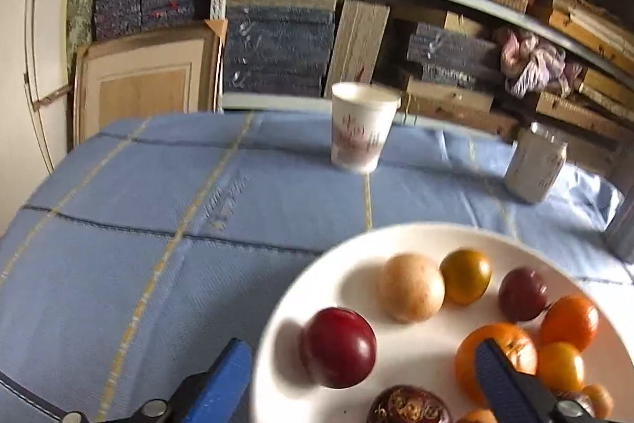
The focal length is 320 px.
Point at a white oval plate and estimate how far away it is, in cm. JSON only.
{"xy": [294, 413], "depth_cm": 13.6}
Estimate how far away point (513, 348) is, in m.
0.151
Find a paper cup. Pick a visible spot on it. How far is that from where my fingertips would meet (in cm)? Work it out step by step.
Where the fingertips would meet: pixel (361, 342), depth ≈ 13.1 cm
Paper cup: pixel (361, 109), depth ≈ 29.0 cm
Ahead = object depth − fingertip depth = 29.0 − 13.1 = 15.9 cm
Right of the fingertips ≈ 0.0 cm
Down from the fingertips ≈ -17.9 cm
Total distance = √(ahead² + right² + down²) = √(15.9² + 0.0² + (-17.9)²) = 23.9 cm
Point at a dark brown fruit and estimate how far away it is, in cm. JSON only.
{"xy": [408, 420], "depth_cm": 13.4}
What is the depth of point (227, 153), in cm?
33.0
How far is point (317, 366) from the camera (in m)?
0.142
